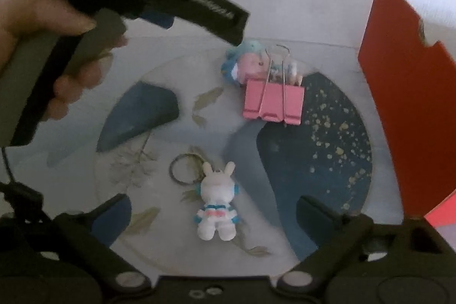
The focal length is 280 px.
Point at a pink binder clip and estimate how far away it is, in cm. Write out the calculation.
Pixel: (270, 101)
Opposite edges: (247, 79), (301, 86)
Apparent size = sqrt((301 - 247)**2 + (86 - 79)**2) = 54 px
Real size ~ 4.7 cm
Depth = focal length * real size / apparent size = 280 * 4.7 / 54 = 24.4 cm
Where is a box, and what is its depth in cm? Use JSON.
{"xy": [431, 43], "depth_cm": 15.3}
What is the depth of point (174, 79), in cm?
28.7
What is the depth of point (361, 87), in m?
0.263
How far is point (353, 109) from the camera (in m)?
0.245
